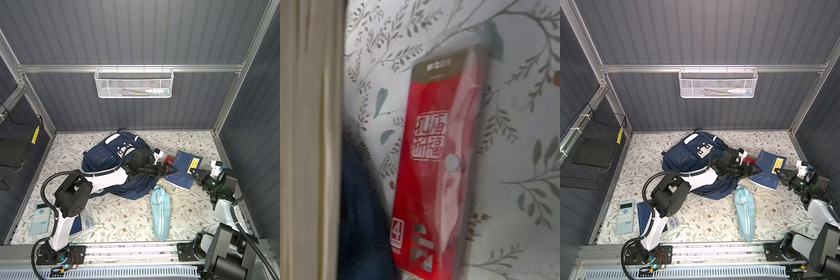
For the red packet at (439, 177) and pixel (357, 42), whose distance to the camera is larger? Answer in JSON. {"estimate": "pixel (357, 42)"}
I'm trying to figure out if pixel (466, 124) or pixel (541, 207) is closer to the camera. Which? Answer in JSON. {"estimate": "pixel (541, 207)"}
i need the depth for pixel (352, 44)
Measure in cm. Answer in JSON. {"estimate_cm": 43.7}
Range to pixel (389, 275), in cm? Answer in JSON. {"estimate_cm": 28.8}
what depth is pixel (462, 229) at
Measure in cm. Answer in JSON. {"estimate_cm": 25.2}
Can you tell how far pixel (461, 13) is from the camera, in cm? Answer in JSON. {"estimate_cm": 30.1}
The red packet at (439, 177) from pixel (462, 229), distance, in cm? Answer in JSON. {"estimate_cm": 3.9}
